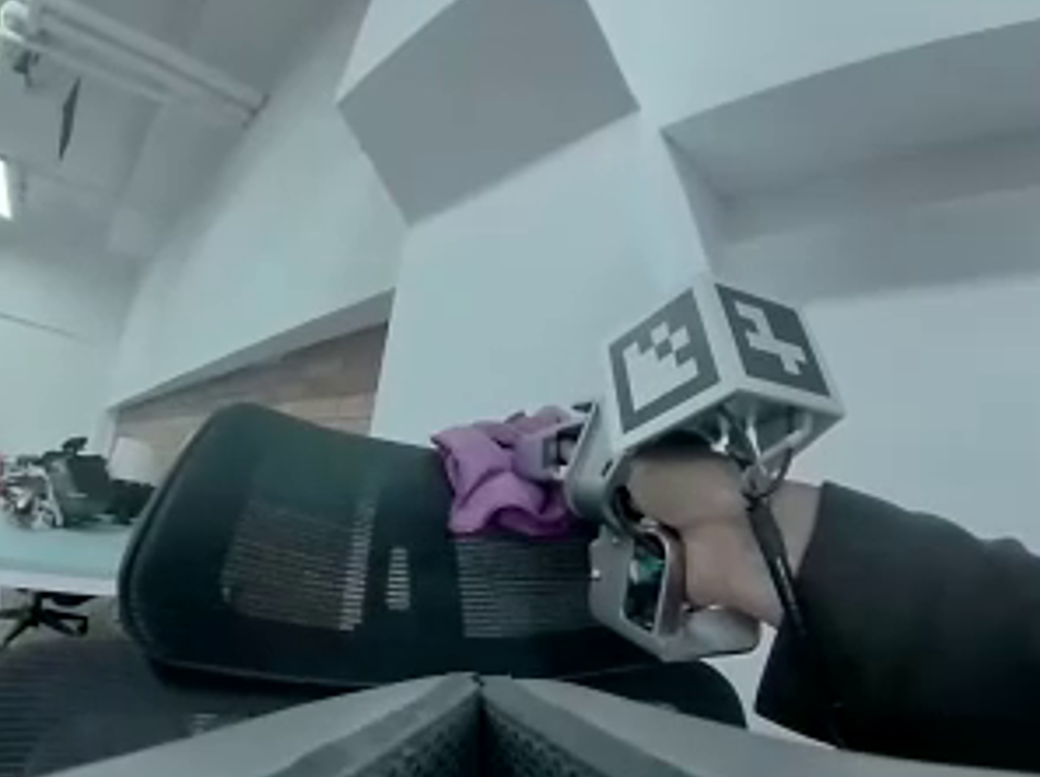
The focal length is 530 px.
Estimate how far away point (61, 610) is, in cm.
222.3
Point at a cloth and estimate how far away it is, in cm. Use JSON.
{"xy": [491, 495], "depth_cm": 34.5}
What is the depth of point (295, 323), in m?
1.24
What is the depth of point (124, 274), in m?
4.23
